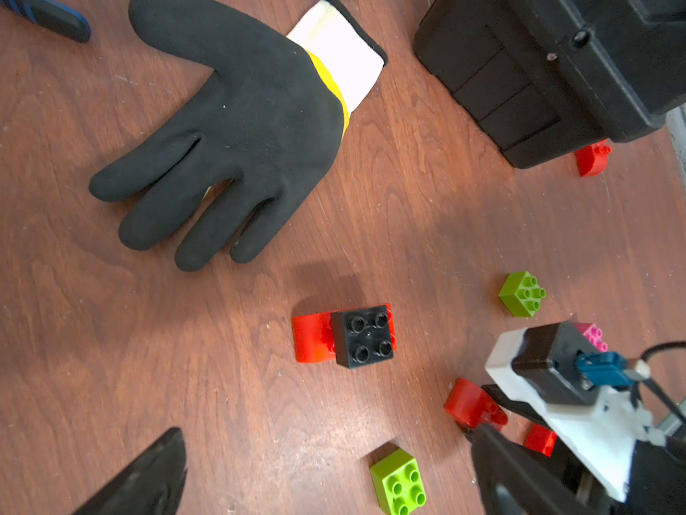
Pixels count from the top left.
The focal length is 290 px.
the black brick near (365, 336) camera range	17.9 centimetres.
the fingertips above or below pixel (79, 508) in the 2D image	Above.
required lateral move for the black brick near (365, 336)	Right.
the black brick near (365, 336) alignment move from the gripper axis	Right 2.0 centimetres; down 2.7 centimetres.
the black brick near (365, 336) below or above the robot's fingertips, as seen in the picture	Above.
